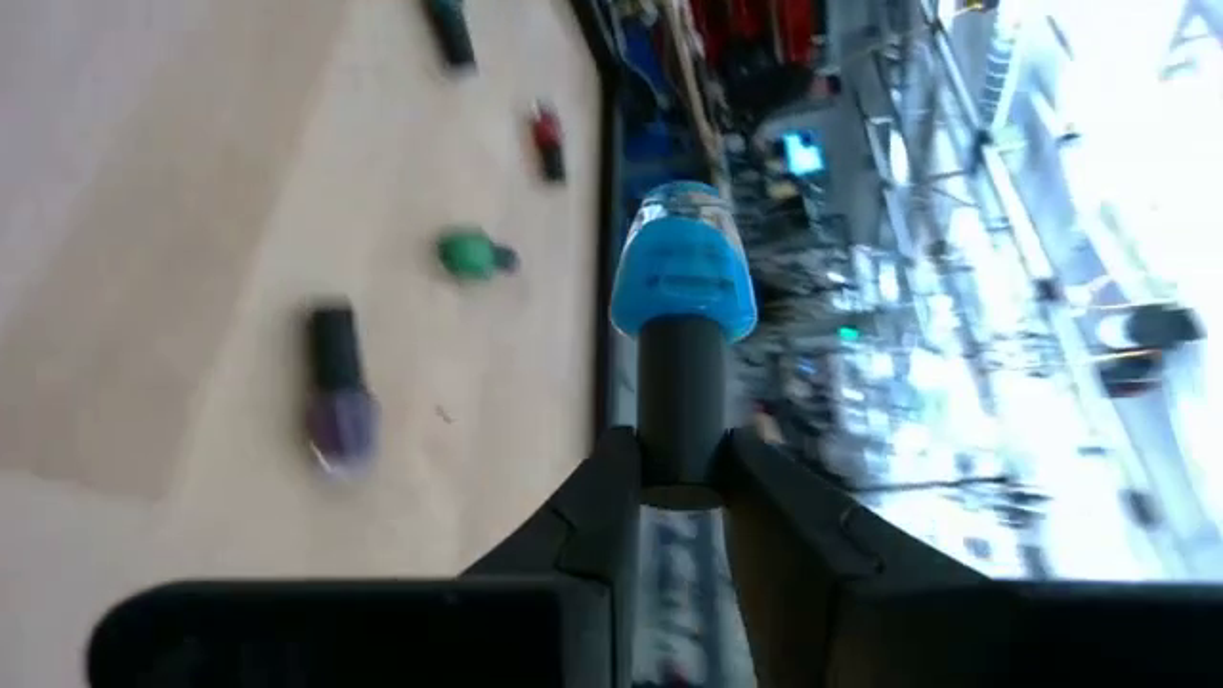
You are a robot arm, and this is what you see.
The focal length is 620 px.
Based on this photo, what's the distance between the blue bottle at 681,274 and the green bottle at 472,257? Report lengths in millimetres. The vector from the blue bottle at 681,274 to the green bottle at 472,257 has a length of 223 millimetres.
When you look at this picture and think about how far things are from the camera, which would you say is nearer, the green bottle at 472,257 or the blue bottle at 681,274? Of the green bottle at 472,257 and the blue bottle at 681,274, the lower depth value goes to the blue bottle.
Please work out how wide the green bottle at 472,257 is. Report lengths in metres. The span of the green bottle at 472,257 from edge to edge is 0.027 metres.
